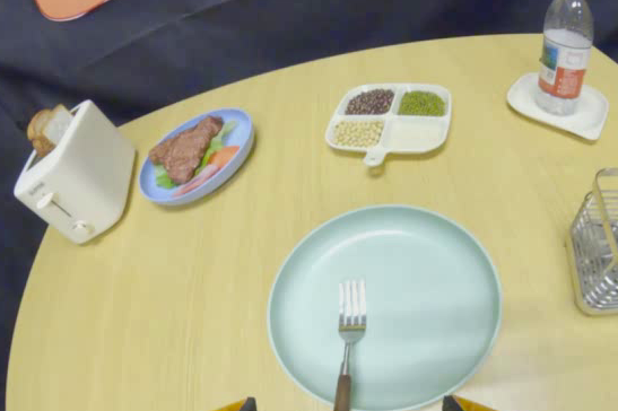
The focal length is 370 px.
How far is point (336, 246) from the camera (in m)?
0.351
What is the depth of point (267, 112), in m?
0.558
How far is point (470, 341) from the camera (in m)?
0.274
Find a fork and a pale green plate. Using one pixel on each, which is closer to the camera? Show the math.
Fork: pixel (345, 364), depth ≈ 28.0 cm
Pale green plate: pixel (438, 283), depth ≈ 31.1 cm
Depths: 28.0 < 31.1
Closer to the camera: fork
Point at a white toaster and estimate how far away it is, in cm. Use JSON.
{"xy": [77, 171], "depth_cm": 36.9}
